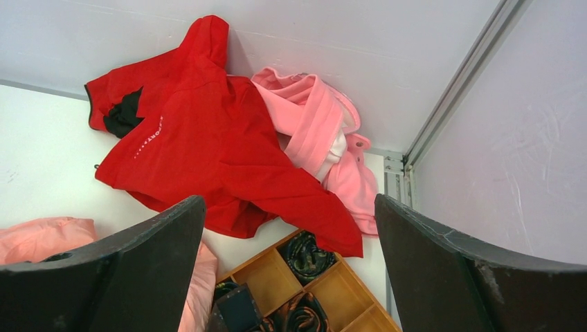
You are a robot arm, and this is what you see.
Q1. Operator question: is the fabric located at (312, 112) to the gripper's left in this view? Reply YES or NO.
A1. NO

Q2. If the hand keeps moving straight where it points, how far until the fingertips are level with the fabric located at (312, 112) in cm?
A2. Roughly 32.3 cm

